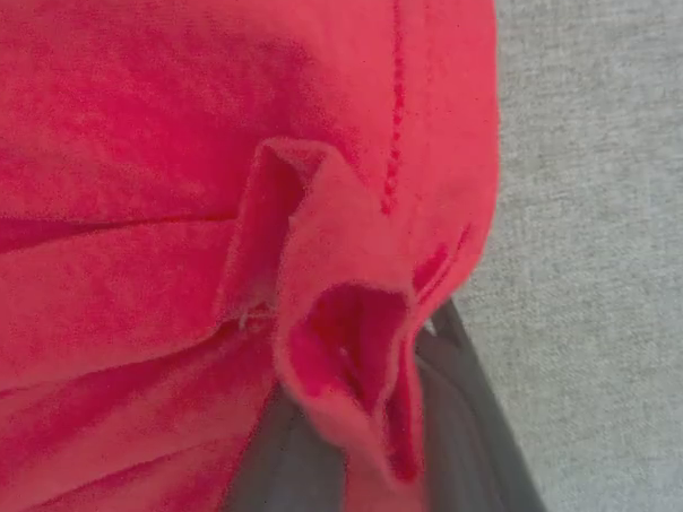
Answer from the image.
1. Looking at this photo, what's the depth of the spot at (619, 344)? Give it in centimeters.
It's 12.8 cm away.
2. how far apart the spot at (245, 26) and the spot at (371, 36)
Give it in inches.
Straight line: 0.9 in.
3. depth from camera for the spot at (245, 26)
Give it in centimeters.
It's about 9.2 cm away.
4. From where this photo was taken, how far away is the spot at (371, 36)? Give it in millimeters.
97 mm from the camera.
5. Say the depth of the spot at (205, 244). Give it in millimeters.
105 mm.
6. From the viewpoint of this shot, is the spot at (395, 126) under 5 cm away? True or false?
False.
